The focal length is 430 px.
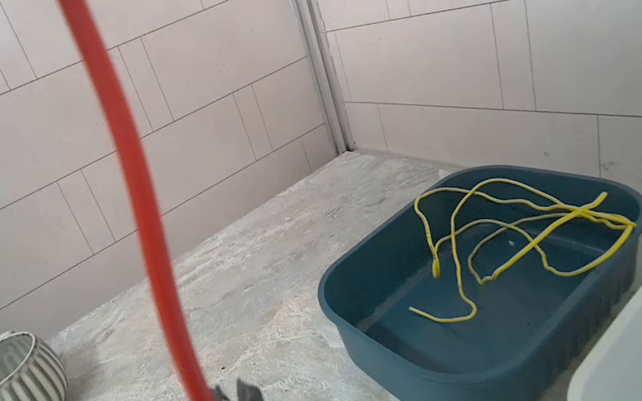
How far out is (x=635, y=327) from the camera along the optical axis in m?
0.296

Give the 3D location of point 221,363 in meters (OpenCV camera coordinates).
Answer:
(-0.101, 0.150, 0.428)

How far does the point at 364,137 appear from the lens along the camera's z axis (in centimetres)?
80.8

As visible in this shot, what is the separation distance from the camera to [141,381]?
17.01 inches

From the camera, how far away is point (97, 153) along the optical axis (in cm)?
58.6

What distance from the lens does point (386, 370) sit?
32.6 cm

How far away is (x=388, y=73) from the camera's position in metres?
0.690

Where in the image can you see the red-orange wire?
(106, 86)

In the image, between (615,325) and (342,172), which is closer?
(615,325)

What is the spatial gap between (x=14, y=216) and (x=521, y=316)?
1.967 ft

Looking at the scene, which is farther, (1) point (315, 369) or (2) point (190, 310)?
(2) point (190, 310)

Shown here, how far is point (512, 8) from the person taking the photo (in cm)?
51.1

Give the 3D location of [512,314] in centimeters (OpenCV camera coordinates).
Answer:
(14.7, 8.4, 39.5)

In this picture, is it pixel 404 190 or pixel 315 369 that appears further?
pixel 404 190

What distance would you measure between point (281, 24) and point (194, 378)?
0.725 m

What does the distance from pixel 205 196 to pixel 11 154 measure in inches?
11.79

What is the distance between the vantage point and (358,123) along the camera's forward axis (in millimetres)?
801

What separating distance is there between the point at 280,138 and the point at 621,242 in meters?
0.533
